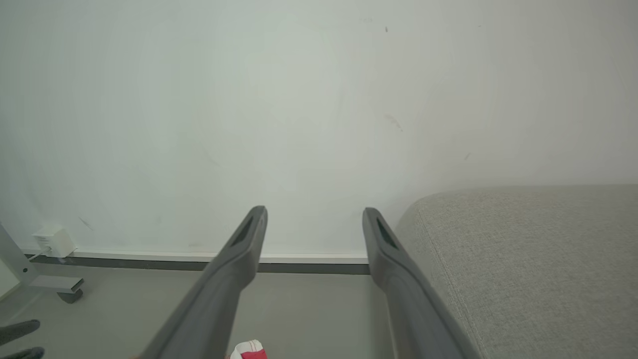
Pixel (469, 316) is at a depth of 23.0 centimeters.
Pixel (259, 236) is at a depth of 9.4 centimeters.
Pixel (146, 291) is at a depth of 70.9 centimeters.
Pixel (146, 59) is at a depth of 47.9 centimeters.
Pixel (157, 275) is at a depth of 76.2 centimeters.
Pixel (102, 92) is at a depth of 52.2 centimeters.
